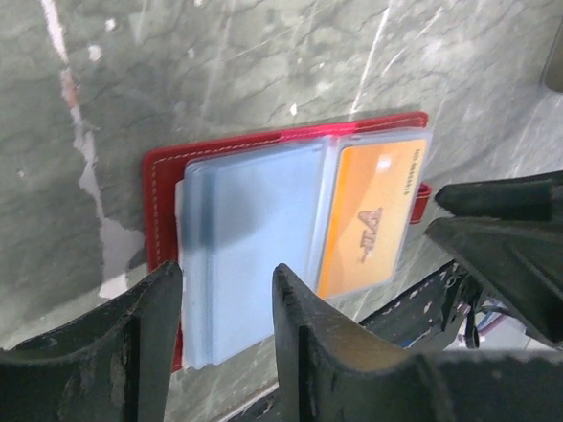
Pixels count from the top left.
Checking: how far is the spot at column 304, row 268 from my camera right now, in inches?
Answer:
Roughly 7.8 inches.
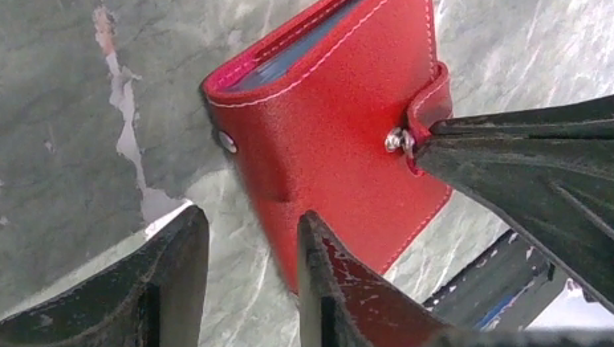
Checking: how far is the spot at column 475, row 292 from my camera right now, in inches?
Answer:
Roughly 13.5 inches.
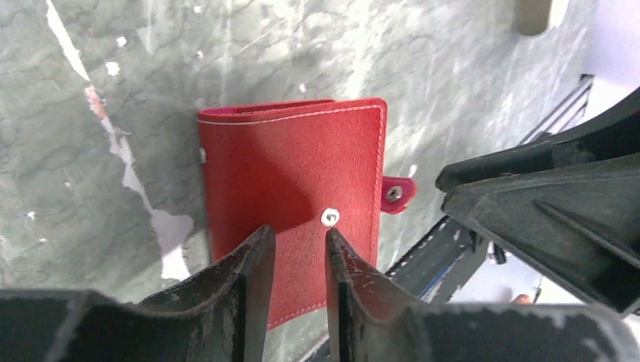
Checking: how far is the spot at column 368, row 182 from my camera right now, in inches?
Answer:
Roughly 6.4 inches.
